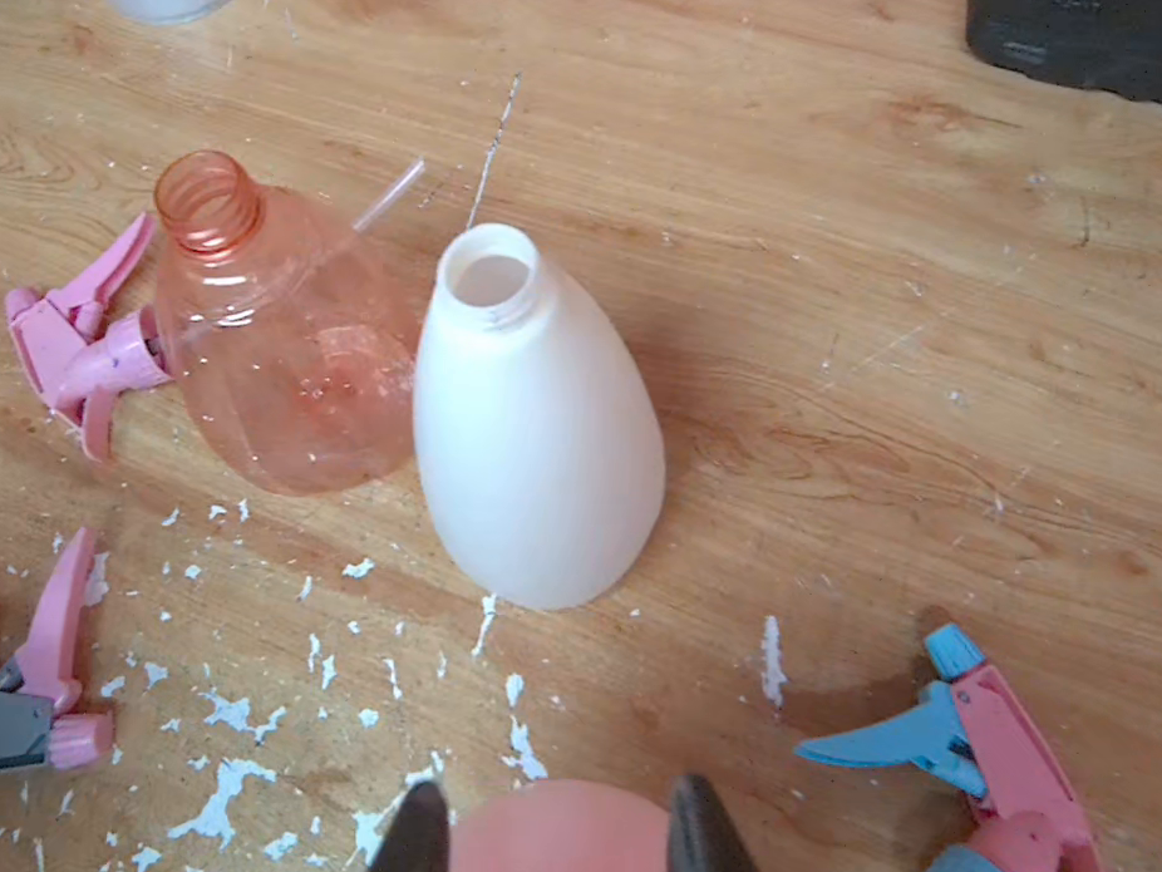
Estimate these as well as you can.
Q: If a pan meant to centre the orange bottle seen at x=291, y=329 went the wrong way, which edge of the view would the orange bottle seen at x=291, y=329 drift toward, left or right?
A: left
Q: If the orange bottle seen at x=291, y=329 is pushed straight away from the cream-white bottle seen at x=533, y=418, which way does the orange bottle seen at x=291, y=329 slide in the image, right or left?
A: left
